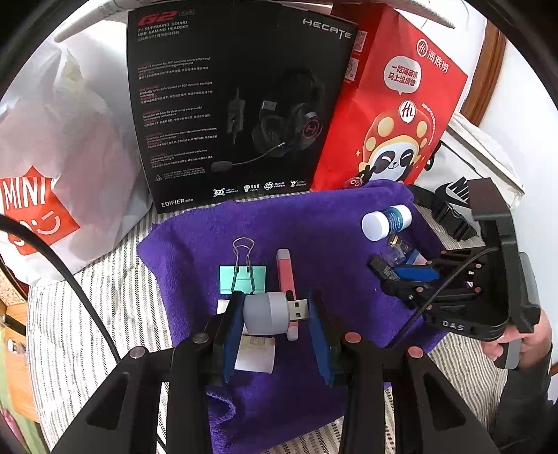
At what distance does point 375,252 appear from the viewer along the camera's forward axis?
24.5 centimetres

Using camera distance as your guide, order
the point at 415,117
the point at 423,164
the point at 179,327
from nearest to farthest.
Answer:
the point at 179,327
the point at 415,117
the point at 423,164

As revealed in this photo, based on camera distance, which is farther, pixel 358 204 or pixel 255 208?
pixel 358 204

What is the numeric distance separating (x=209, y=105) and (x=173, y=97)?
0.111 ft

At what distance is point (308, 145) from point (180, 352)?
0.239 m

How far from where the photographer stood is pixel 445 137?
0.261 meters

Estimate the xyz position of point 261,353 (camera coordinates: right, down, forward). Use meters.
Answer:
(-0.010, 0.080, 0.139)

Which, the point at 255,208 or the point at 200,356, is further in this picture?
the point at 255,208

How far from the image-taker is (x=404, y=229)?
0.911ft

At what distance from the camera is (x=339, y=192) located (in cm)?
25.0

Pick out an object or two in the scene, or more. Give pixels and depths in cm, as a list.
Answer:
- purple towel (314, 224): 24.9 cm
- pink pen (287, 276): 19.4 cm

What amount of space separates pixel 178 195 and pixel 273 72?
0.165m

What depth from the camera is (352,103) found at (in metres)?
0.183

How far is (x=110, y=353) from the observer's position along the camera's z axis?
136 millimetres

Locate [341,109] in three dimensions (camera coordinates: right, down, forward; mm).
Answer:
(73, -146, 196)

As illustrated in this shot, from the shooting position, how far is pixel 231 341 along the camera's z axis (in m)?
0.080

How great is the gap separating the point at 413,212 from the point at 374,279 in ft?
0.452

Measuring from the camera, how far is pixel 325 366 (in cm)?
6.8
